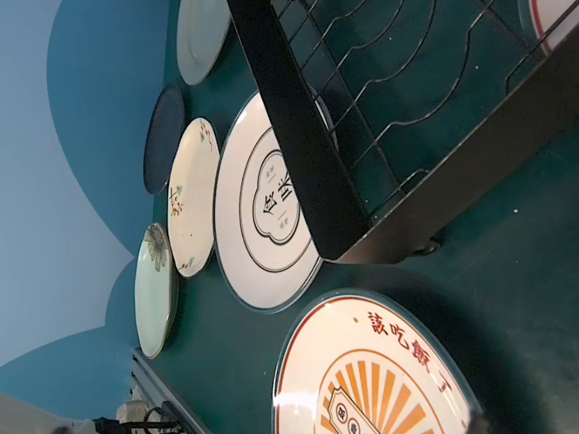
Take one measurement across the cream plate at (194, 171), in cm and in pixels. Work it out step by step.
True size ~ 20.0 cm
Edges: (186, 276), (198, 118)
Apparent size = sqrt((198 - 186)**2 + (276 - 118)**2) = 158 px
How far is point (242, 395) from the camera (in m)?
0.452
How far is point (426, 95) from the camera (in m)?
0.272
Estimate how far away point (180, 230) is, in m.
0.624
